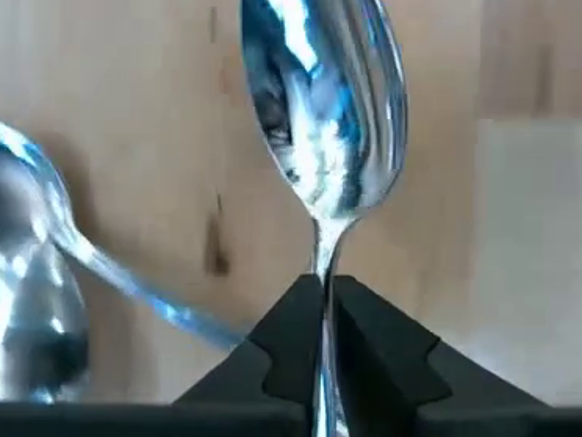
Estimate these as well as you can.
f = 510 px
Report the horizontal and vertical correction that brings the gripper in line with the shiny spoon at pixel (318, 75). 0.003 meters to the left / 0.045 meters up
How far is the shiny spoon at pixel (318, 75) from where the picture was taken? 0.104 meters
